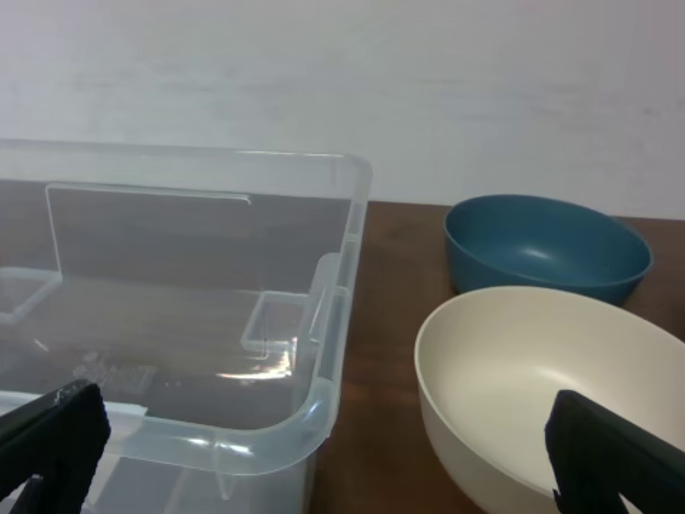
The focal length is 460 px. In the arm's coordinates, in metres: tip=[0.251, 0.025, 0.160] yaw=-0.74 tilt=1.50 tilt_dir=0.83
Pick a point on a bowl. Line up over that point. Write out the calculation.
Bowl: pixel (515, 343)
Where the gripper would land: below the image
Error right in the image ≈ 0.130 m
Error up in the image ≈ 0.191 m
Image right, in the arm's axes = (cos(yaw), sin(yaw)) = (cos(-0.74), sin(-0.74)) = (0.738, -0.674)
Image up, in the arm's axes = (-sin(yaw), cos(yaw)) = (0.674, 0.738)
Move = error right * image right + error up * image up = 0.130 * (0.738, -0.674) + 0.191 * (0.674, 0.738) = (0.225, 0.053) m
New position = tip + move = (0.251, 0.025) + (0.225, 0.053) = (0.476, 0.078) m
Distance to move = sqrt(0.225^2 + 0.053^2) = 0.231 m
Lined up before moving (within 0.02 m)? 0.231 >= 0.02, so no
